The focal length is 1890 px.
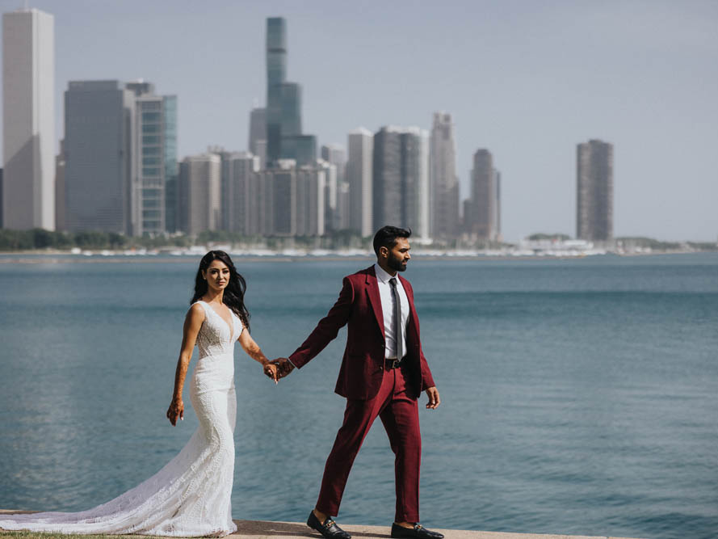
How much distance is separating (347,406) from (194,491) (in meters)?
1.27

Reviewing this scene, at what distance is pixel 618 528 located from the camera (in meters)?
29.5

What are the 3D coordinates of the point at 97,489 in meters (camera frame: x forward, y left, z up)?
(33.72, 4.67, -3.92)

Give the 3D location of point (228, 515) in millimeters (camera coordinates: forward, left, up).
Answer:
(13797, 955, -1793)

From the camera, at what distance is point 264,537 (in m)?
13.6

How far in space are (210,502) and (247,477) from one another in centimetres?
2178

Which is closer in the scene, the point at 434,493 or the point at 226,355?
the point at 226,355

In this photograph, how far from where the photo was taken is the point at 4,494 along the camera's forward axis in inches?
1287

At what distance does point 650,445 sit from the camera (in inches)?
1587

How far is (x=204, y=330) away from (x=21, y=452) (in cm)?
2629

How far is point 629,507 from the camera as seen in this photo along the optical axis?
31.5 metres

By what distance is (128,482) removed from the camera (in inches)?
1356

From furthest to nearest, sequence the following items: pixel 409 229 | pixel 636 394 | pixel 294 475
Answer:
pixel 636 394 > pixel 294 475 > pixel 409 229

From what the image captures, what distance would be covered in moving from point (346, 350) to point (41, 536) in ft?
8.41

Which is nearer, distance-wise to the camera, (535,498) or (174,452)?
(535,498)

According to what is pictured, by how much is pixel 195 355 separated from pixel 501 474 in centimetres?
3538

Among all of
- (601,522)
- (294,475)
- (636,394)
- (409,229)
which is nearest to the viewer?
(409,229)

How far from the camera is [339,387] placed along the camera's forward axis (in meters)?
13.7

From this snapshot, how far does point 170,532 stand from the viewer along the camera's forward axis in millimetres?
13703

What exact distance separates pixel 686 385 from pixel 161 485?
168 feet

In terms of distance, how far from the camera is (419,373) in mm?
13648

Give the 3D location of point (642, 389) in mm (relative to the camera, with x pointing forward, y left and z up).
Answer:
(62094, -9316, -3928)

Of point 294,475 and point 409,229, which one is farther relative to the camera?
point 294,475
